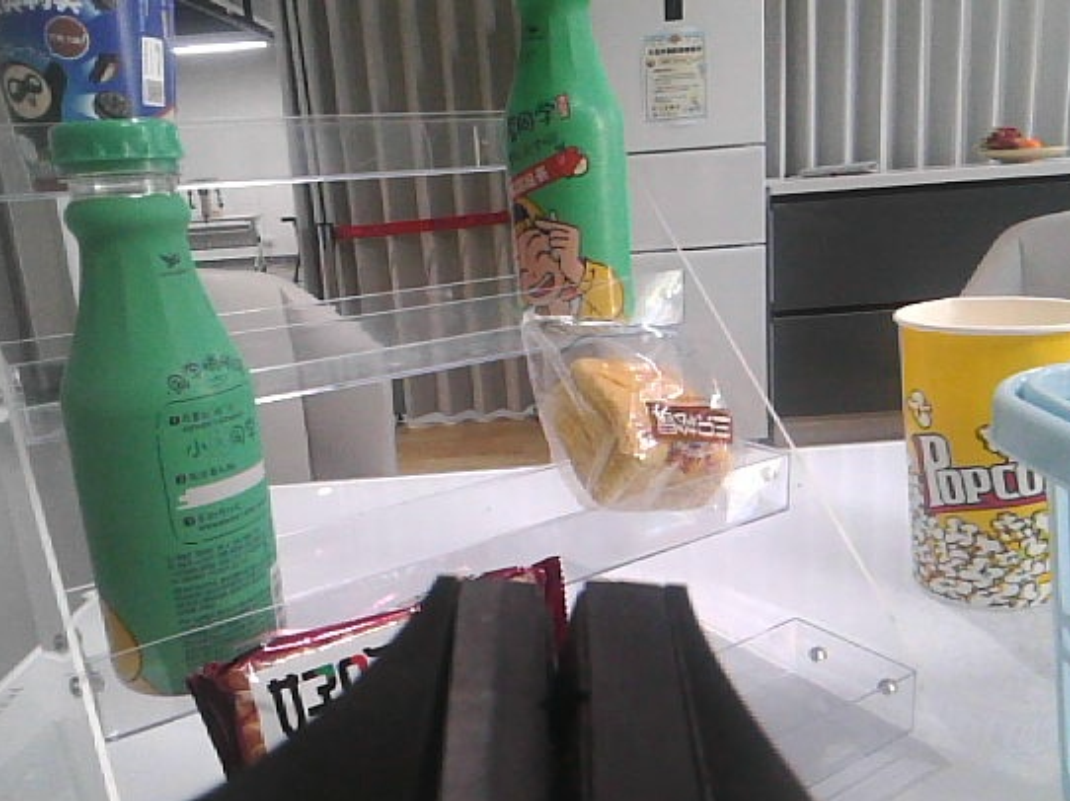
> Going by the photo, to move the bread at pixel (632, 464) to where the yellow popcorn cup at pixel (980, 504) is, would you go right or left?
A) left B) right
B
> Is the width of the bread at pixel (632, 464) shorter than 2 inches?
A) No B) Yes
A
